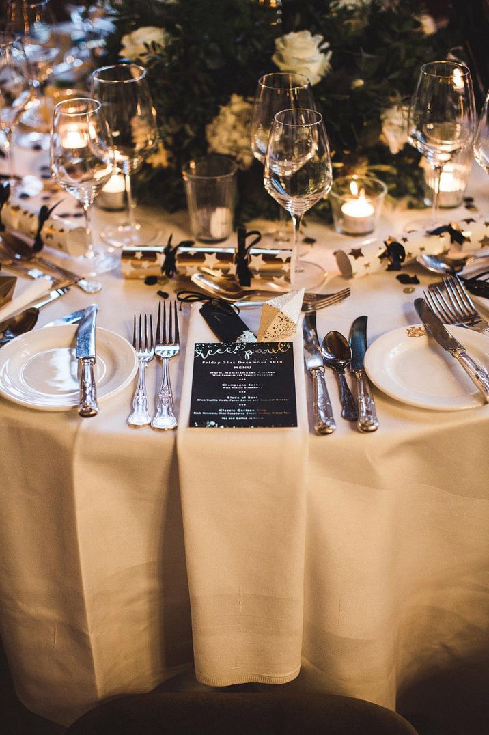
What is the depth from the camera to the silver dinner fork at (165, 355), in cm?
116.4
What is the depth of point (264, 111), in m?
1.402
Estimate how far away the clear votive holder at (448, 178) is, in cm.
164.7
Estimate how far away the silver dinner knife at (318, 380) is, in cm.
109.6
